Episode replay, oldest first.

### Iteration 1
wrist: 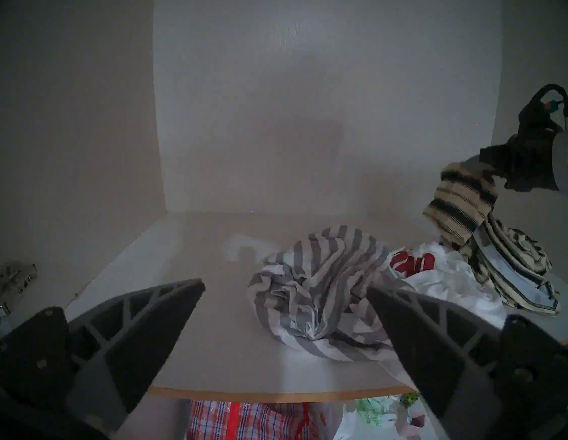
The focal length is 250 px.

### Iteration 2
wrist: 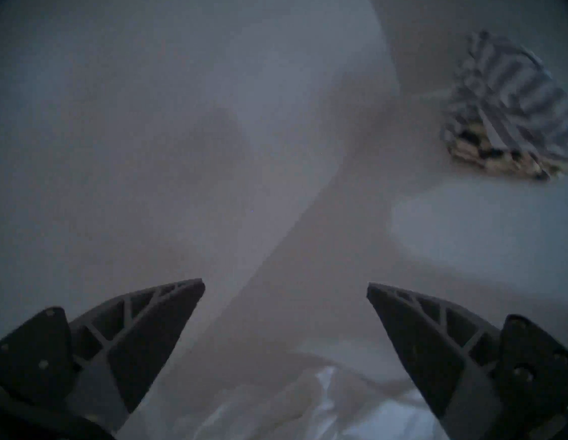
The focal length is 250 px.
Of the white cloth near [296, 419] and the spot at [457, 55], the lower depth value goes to the white cloth near [296, 419].
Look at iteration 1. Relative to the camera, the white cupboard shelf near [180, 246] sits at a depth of 51 cm.
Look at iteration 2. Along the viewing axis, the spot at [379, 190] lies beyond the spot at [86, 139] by 15 cm.
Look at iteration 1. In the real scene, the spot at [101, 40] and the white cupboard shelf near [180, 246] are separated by 42 cm, point to point.
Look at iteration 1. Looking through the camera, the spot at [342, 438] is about 74 cm away.
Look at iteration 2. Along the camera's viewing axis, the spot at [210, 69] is 35 cm out.
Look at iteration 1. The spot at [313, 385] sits 25 cm from the camera.
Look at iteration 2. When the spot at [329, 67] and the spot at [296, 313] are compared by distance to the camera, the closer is the spot at [296, 313].
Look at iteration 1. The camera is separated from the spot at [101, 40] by 34 cm.
